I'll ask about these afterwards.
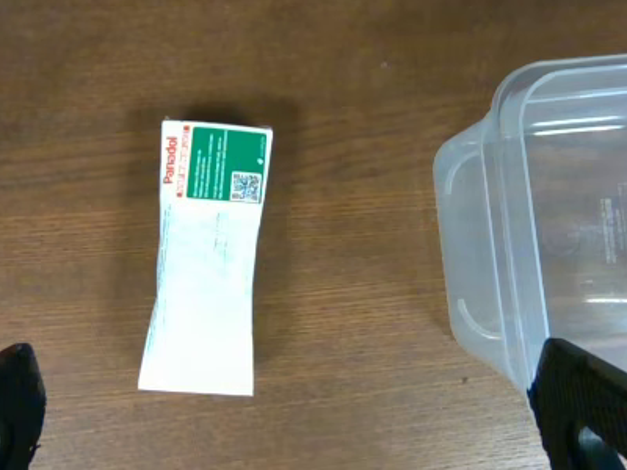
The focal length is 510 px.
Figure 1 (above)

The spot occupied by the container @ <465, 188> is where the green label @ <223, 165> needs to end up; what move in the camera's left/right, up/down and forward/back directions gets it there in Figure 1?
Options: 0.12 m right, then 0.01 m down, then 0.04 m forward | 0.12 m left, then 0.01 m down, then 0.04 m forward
0.12 m right, then 0.01 m down, then 0.04 m forward
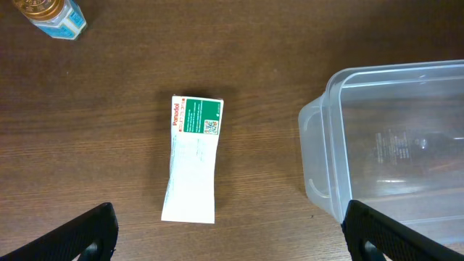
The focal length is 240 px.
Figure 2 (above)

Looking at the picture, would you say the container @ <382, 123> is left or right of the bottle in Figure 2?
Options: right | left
right
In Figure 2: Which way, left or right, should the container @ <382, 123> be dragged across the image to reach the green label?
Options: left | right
left
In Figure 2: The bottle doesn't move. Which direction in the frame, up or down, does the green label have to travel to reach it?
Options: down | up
up
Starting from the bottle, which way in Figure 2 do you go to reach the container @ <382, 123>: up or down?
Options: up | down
down
